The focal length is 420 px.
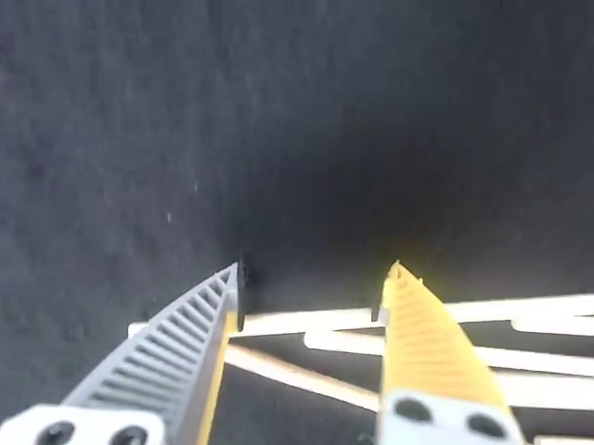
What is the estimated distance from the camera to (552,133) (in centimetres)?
11.2

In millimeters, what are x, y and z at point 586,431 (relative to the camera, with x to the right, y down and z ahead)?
(99, 72, 143)

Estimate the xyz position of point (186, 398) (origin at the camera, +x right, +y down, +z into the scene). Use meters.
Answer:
(-0.020, 0.032, 0.075)

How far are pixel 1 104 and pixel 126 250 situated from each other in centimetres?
4.9

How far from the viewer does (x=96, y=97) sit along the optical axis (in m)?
0.11

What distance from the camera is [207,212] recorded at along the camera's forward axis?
119 millimetres

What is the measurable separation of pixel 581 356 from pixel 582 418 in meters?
0.03

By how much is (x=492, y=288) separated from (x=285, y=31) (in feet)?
0.32

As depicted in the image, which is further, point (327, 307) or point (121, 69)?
point (327, 307)

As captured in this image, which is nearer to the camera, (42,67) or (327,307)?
(42,67)

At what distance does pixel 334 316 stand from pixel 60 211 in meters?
0.09

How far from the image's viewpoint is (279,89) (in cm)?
10.8

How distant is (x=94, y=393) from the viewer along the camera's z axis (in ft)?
0.24

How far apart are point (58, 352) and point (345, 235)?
0.10m

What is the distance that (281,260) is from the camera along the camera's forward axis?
0.12 metres

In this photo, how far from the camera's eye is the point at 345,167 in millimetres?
115

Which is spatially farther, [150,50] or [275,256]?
[275,256]

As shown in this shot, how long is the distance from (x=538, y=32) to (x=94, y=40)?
4.31 inches

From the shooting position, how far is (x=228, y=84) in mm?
107

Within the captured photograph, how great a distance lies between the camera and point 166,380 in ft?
0.26

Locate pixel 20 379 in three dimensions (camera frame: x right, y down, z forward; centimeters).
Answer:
(-9.1, 5.2, 13.9)
